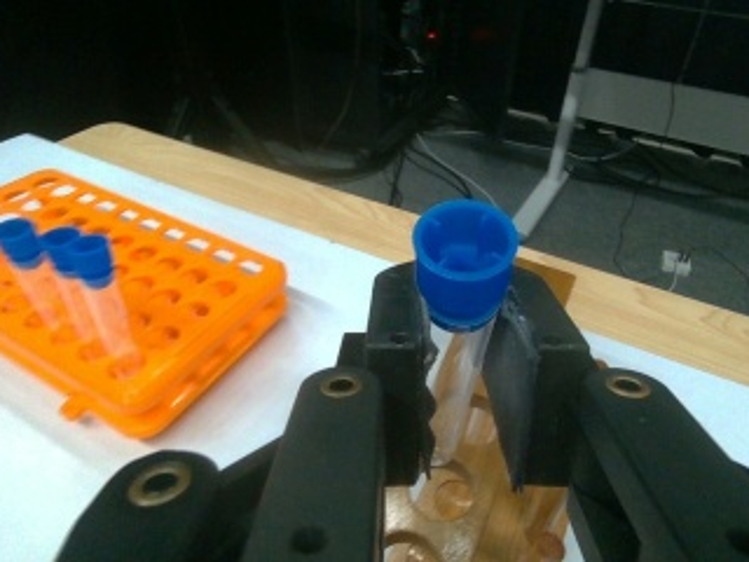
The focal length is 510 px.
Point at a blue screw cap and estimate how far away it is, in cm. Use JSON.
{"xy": [90, 249], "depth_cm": 21.1}
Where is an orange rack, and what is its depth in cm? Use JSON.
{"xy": [200, 286], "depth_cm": 29.9}
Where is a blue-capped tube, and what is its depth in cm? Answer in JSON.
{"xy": [12, 232], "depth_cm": 21.8}
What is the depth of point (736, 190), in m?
1.721
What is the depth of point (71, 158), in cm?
51.2
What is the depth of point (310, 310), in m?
0.356
